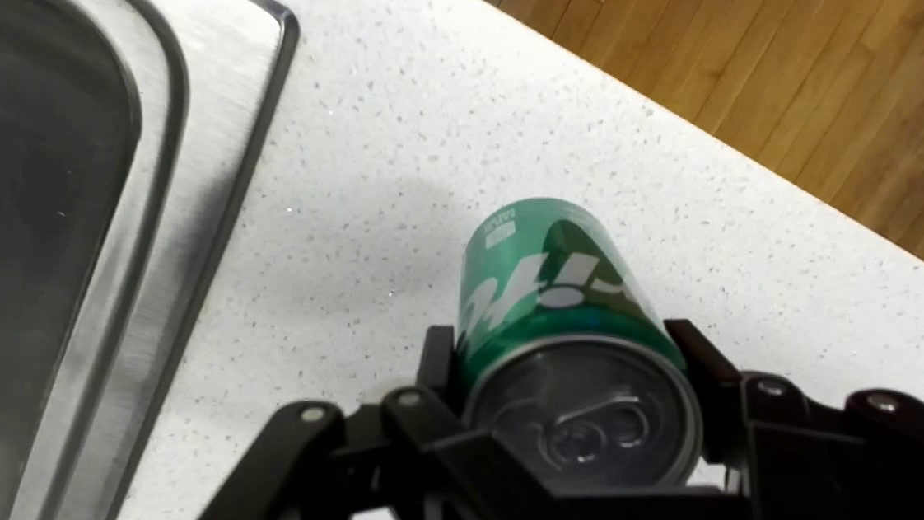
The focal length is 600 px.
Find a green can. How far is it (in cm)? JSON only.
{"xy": [575, 381], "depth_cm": 13.0}
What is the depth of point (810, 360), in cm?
39.1
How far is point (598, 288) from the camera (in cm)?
14.1
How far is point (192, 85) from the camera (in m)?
0.27
